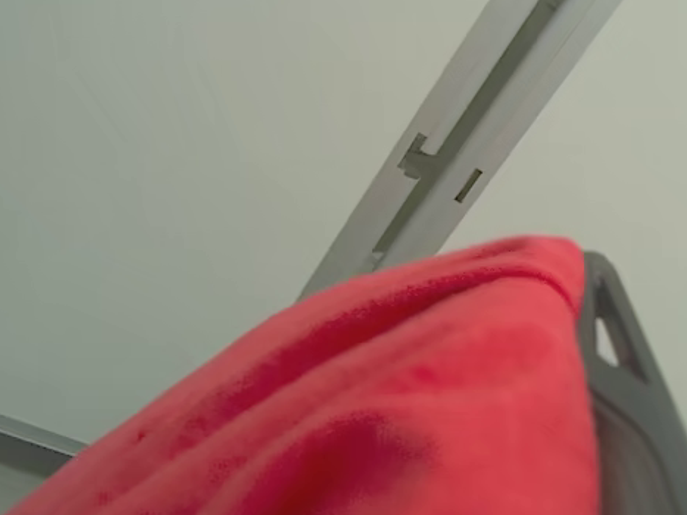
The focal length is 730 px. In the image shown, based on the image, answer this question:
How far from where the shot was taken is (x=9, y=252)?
68.5cm

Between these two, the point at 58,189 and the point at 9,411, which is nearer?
the point at 58,189

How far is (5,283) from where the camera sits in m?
0.699

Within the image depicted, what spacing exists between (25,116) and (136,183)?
91 mm

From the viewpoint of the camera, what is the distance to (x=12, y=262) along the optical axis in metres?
0.689

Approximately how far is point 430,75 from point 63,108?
28.2 cm

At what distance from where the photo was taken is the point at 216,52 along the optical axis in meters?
0.589

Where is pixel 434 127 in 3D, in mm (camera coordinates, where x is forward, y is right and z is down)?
(611, 76, -111)

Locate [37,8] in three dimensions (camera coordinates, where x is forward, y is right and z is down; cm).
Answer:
(58.1, -21.8, -18.3)

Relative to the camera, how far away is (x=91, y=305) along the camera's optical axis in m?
0.707

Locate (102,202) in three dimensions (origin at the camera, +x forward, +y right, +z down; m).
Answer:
(0.657, -0.191, -0.047)

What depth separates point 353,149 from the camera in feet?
2.044

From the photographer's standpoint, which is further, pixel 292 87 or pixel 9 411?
pixel 9 411

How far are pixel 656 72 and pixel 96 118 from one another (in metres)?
0.455

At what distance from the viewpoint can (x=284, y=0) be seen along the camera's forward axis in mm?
565

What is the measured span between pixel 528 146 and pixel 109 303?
1.290ft

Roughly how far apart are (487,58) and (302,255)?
0.241 m

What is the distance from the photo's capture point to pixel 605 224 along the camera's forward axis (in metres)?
0.641

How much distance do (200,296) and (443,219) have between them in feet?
0.741

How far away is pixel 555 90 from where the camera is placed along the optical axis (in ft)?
1.922

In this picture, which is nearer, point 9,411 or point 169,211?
point 169,211
